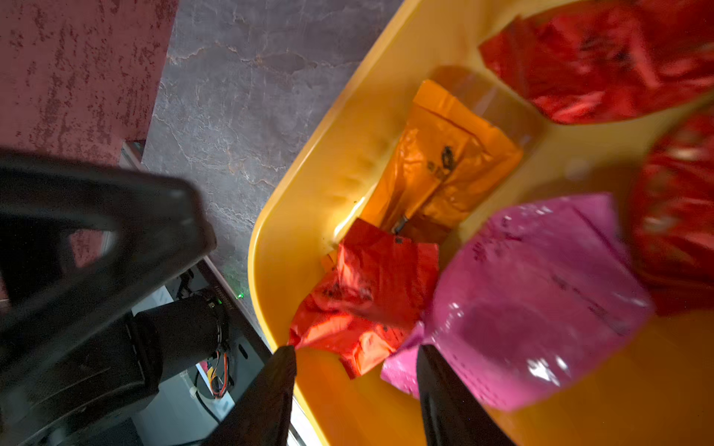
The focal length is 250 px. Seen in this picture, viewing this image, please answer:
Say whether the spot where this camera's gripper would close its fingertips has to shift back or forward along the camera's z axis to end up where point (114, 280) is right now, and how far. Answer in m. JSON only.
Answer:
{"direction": "back", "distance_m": 0.051}

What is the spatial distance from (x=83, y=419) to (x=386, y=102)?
9.96 inches

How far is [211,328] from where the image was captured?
0.25m

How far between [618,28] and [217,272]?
0.33m

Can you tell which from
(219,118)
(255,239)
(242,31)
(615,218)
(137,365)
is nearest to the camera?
(615,218)

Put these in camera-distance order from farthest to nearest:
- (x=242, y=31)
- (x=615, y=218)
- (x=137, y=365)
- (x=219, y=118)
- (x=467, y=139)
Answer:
(x=219, y=118)
(x=242, y=31)
(x=137, y=365)
(x=467, y=139)
(x=615, y=218)

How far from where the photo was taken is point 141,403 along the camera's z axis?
0.19 metres

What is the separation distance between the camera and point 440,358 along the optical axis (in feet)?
0.27

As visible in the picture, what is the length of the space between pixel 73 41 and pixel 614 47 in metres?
0.49

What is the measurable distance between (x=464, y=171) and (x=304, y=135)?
5.49 inches

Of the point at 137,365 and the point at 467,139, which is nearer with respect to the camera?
the point at 467,139

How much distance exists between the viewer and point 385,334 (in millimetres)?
128

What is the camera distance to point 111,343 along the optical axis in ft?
0.59

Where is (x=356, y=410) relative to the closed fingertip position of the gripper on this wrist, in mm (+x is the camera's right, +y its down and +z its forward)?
(1, 52, 50)

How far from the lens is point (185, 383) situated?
0.32 metres

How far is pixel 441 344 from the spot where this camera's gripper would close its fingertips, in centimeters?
4.7

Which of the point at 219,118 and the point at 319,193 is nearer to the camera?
the point at 319,193

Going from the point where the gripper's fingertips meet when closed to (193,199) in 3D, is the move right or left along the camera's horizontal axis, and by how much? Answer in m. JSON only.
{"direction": "left", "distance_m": 0.033}

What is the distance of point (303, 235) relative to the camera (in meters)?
0.17

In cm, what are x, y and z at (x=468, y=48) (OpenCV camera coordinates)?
(6.2, -8.5, 13.3)

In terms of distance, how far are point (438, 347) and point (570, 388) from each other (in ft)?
0.18

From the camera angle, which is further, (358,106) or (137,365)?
(137,365)

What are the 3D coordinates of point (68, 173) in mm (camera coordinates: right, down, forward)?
(-47, -7, 41)

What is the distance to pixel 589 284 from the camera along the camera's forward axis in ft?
0.31

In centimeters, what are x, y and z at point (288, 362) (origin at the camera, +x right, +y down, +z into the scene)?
(-2.3, 4.8, 9.2)

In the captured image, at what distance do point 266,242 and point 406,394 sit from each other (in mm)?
128

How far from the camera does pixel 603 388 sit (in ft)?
0.32
